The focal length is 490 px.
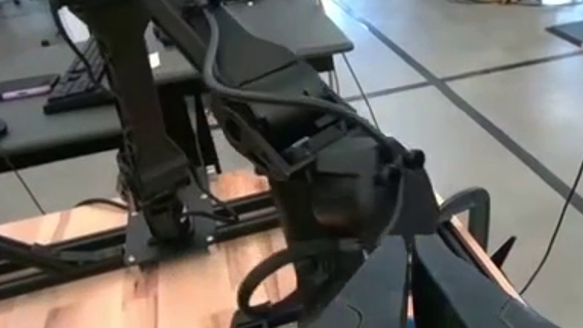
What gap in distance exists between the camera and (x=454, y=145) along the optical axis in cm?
246.2

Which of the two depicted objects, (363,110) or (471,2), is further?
(471,2)

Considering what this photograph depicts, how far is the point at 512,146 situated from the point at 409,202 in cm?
231.7

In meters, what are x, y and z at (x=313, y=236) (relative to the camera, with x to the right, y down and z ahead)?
(0.017, 0.053, 0.363)

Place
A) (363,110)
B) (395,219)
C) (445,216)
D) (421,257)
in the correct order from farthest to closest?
(363,110) → (445,216) → (395,219) → (421,257)

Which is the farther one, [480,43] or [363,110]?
[480,43]

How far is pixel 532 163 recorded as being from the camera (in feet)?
7.349

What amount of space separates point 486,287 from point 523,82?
3253 mm

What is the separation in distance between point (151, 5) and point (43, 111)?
0.748m

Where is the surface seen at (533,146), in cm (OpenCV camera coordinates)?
(122.7, -8.9, 234.6)

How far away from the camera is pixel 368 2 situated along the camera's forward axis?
468.4cm

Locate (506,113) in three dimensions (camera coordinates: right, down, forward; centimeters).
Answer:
(121.8, -29.0, 265.1)

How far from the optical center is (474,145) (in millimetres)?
2436

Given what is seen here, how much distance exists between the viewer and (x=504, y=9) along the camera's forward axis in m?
4.117

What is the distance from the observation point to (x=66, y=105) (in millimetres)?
1040

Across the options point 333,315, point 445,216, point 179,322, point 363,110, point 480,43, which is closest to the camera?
point 333,315

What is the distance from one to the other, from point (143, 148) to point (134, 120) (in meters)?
0.040

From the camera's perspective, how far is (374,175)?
30.0cm

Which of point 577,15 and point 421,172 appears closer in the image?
point 421,172

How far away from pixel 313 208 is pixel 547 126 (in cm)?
255.7

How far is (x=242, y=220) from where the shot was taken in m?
0.750

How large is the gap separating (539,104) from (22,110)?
258.0 centimetres

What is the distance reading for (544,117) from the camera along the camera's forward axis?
2.567 metres
